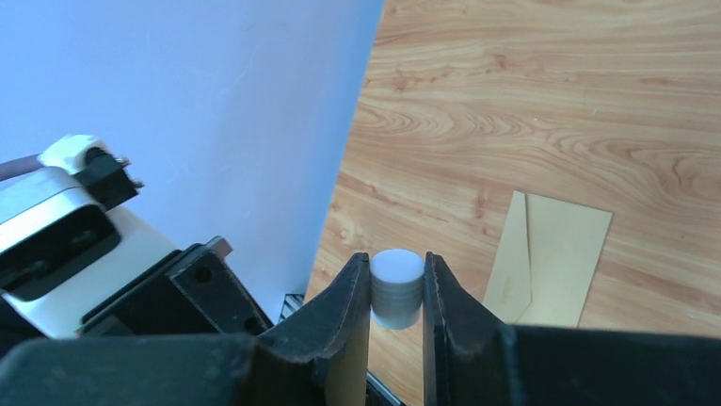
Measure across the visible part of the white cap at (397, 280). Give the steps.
Real span ~ 2.8 cm
Edge pixels: (397, 249), (397, 329)
Span in pixels = 329 - 249 = 80 px
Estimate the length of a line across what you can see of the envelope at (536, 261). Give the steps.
Real span ~ 10.7 cm
Edge pixels: (497, 250), (592, 277)
Span in pixels = sqrt((592 - 497)**2 + (277 - 250)**2) = 99 px
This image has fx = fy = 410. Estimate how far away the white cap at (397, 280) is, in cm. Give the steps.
Depth = focal length * real span / span in pixels = 410 * 2.8 / 80 = 14.3 cm
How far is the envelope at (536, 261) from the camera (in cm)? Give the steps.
Depth = focal length * real span / span in pixels = 410 * 10.7 / 99 = 44.3 cm
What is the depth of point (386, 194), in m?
0.629
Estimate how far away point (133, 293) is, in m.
0.173
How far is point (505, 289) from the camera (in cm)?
45.5
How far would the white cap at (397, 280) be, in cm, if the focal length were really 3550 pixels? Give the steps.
Depth = focal length * real span / span in pixels = 3550 * 2.8 / 80 = 124.2 cm
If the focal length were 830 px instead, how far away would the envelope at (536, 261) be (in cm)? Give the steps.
Depth = focal length * real span / span in pixels = 830 * 10.7 / 99 = 89.7 cm
